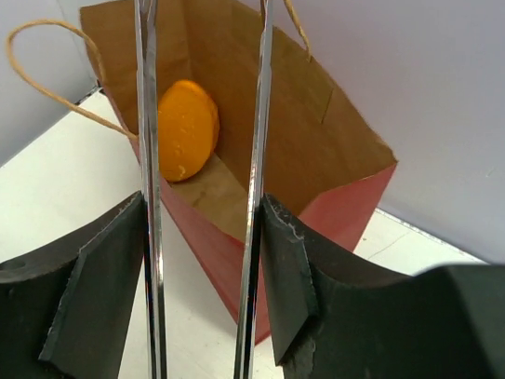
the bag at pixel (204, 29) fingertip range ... 13.0 inches
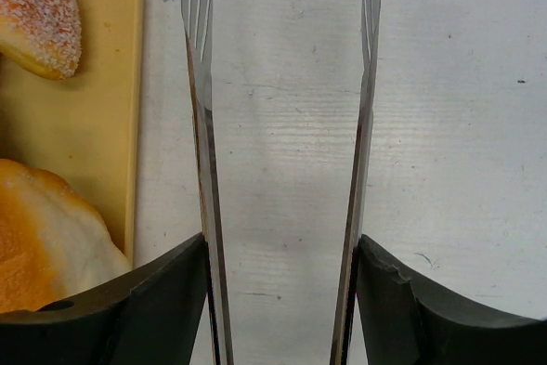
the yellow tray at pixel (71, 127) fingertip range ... 6.9 inches
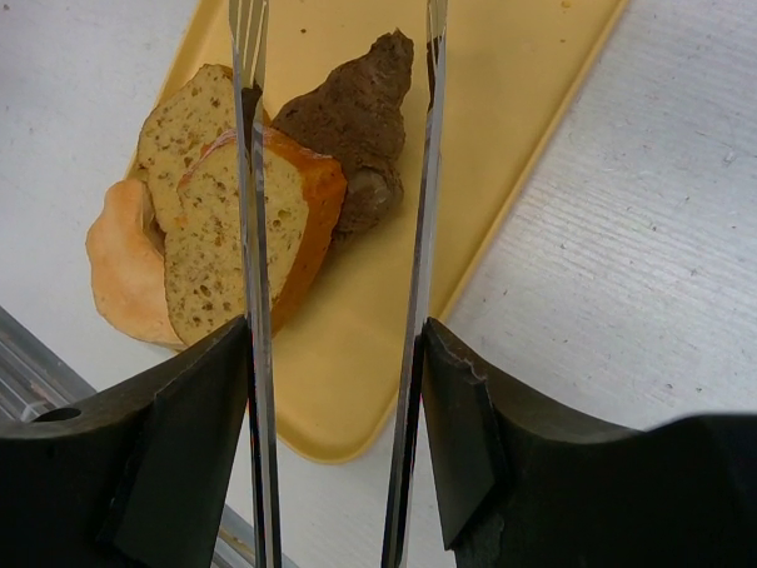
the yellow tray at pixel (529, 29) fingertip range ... 7.1 inches
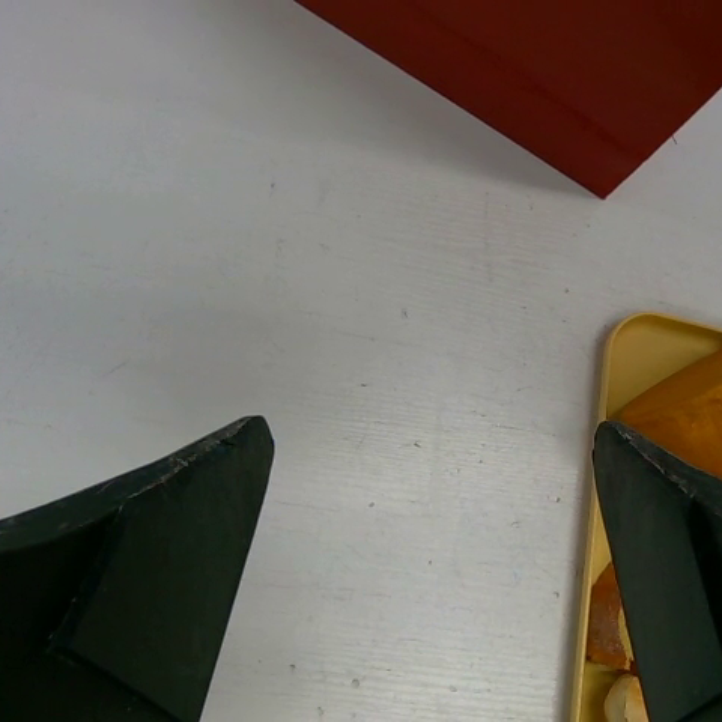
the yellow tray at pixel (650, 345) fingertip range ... 11.5 inches
